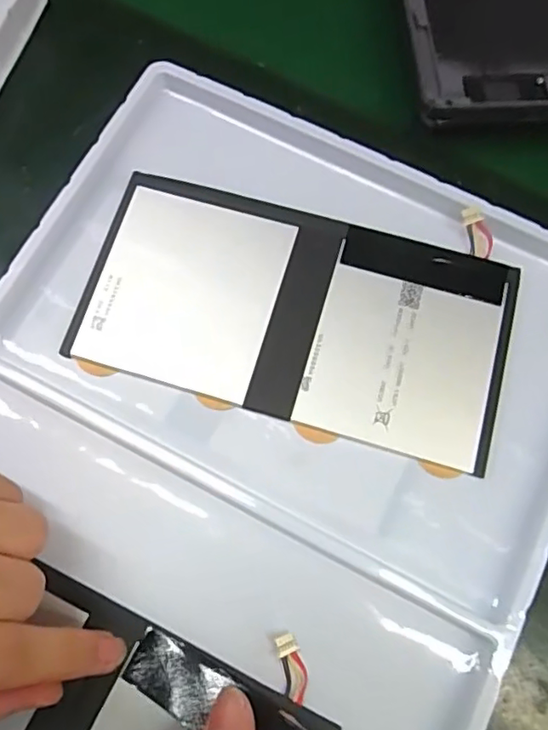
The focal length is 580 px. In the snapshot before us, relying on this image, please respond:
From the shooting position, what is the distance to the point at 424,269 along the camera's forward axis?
25.6 cm

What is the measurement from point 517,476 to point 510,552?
0.029 metres

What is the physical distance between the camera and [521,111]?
29.2 centimetres

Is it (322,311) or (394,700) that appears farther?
(322,311)

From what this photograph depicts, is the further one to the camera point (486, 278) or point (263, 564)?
point (486, 278)

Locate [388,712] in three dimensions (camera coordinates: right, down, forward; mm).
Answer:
(40, 121, 202)

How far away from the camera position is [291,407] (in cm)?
23.3

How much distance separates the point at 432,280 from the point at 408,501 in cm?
9.4

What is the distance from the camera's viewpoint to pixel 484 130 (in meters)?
0.300

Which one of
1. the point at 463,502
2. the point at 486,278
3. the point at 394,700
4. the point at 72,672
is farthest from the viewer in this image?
the point at 486,278

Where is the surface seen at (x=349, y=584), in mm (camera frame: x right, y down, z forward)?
(28, 83, 220)

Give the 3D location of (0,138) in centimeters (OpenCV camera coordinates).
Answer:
(-13.5, -11.2, 28.4)

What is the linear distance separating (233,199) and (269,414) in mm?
99

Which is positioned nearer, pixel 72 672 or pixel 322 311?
pixel 72 672

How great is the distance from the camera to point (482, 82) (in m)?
0.293

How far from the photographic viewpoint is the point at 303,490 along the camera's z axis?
0.231m

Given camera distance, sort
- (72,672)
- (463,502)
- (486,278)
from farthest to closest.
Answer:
(486,278) > (463,502) > (72,672)

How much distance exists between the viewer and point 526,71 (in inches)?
11.74

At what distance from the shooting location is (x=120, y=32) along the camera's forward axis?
1.044 ft

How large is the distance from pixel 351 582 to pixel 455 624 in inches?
1.52

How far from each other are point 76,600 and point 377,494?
120 mm

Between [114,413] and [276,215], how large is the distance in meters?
0.111

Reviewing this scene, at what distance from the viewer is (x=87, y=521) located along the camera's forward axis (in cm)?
22.1
